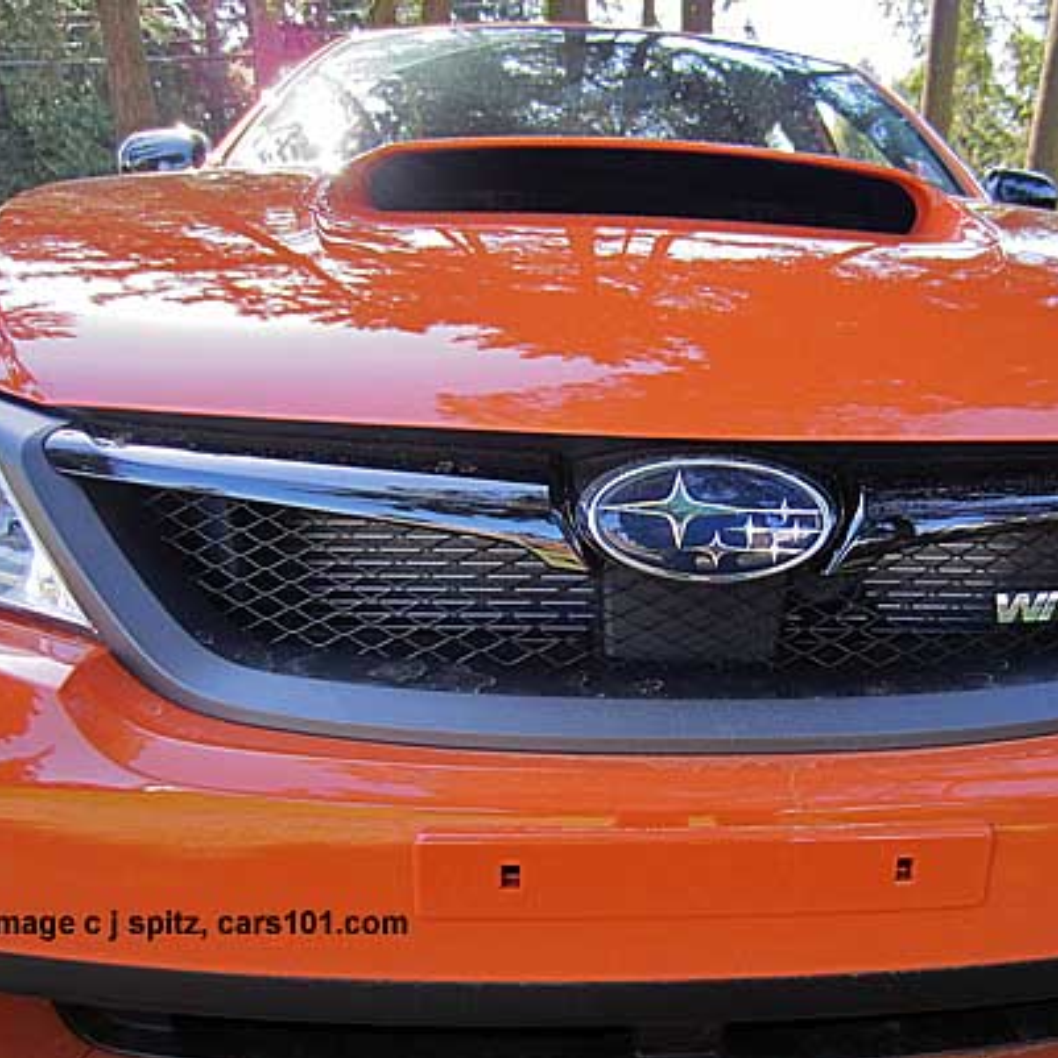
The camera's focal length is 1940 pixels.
The depth of the hood scoop at (637,183) exceeds that of the subaru logo emblem at (708,518) by fifty-one centimetres.
The black plastic trim at (631,718) lies at roughly one hundred eleven centimetres from the camera.
Looking through the camera, the front grille at (634,616) is about one hundred sixteen centimetres away.
Between the surface at (180,434) and the front grille at (634,616), the distance is twenty-nine centimetres.
Looking through the camera, the surface at (412,397) is about one hundred thirteen centimetres away.
